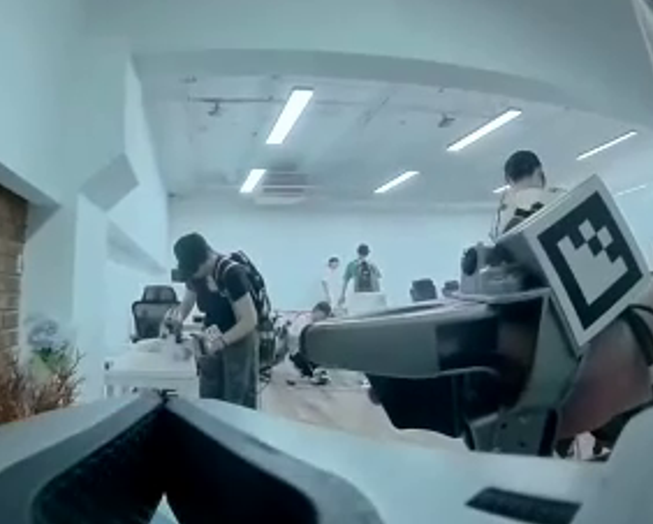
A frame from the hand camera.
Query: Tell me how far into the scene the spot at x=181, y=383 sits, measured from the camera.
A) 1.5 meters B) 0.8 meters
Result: A
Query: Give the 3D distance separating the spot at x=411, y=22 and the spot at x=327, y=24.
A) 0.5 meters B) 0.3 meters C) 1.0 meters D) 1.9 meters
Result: A
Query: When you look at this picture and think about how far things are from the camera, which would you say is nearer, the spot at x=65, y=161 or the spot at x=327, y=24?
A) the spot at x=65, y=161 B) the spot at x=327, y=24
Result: A
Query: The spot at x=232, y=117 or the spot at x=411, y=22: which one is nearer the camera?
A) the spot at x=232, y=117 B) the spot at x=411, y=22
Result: B
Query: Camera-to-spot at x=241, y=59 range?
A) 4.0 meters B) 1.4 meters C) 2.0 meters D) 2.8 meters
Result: B
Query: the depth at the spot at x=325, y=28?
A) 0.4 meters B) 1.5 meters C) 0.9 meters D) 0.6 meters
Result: B
